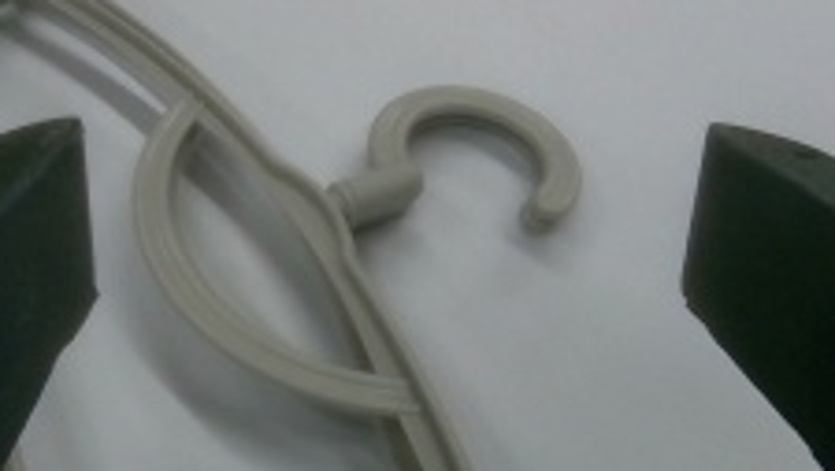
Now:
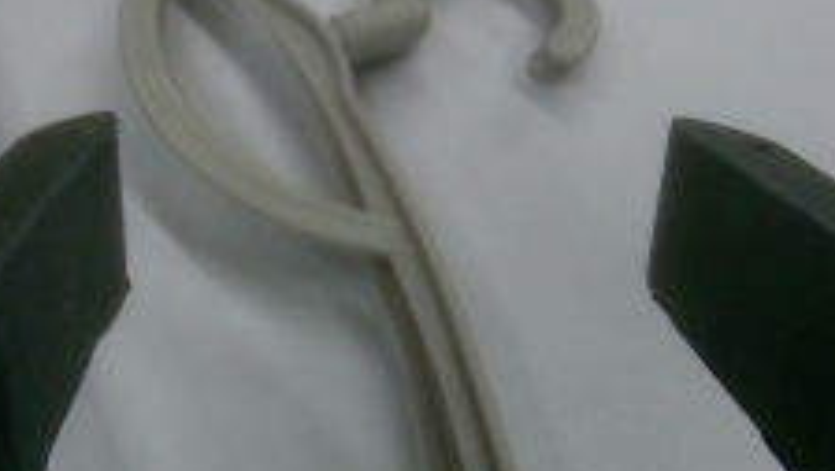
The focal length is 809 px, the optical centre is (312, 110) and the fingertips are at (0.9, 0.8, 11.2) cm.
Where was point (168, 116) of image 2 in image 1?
[180, 286]
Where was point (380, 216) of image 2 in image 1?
[387, 378]
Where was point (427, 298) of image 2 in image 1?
[435, 454]
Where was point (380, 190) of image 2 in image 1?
[385, 351]
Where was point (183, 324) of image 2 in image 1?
out of view
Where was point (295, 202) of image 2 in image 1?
[304, 366]
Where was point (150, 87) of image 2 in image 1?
[162, 258]
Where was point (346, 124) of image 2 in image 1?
[349, 287]
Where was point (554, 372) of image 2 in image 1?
out of view
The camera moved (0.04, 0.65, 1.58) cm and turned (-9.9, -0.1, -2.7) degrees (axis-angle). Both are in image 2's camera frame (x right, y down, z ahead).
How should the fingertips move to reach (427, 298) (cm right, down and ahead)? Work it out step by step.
Same point in image 1: (435, 454)
Lens distortion: small, but the parallax is too slight for a reliable depth
Depth by eye ≈ 17.5 cm
Right of the camera = (x − centre x) × depth ÷ focal length = (427 − 312) × 17.5 ÷ 809 = 2.5 cm
Down from the camera = (y − centre y) × depth ÷ focal length = (298 − 110) × 17.5 ÷ 809 = 4.1 cm
From the fingertips = (right, down, depth) − fingertips = (2.5, 4.1, 17.5) − (0.9, 0.8, 11.2) = (1.6, 3.3, 6.3) cm
Would closing now pinch that exact spot? no
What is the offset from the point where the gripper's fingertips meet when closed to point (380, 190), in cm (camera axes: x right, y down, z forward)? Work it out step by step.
Same point in image 1: (385, 351)
Lens distortion: small, but the parallax is too slight for a reliable depth
Depth by eye ≈ 19.1 cm
Right of the camera = (x − centre x) × depth ÷ focal length = (380 − 312) × 19.1 ÷ 809 = 1.6 cm
Down from the camera = (y − centre y) × depth ÷ focal length = (190 − 110) × 19.1 ÷ 809 = 1.9 cm
From the fingertips = (right, down, depth) − fingertips = (1.6, 1.9, 19.1) − (0.9, 0.8, 11.2) = (0.7, 1.1, 7.9) cm
Would closing now pinch that exact spot? no
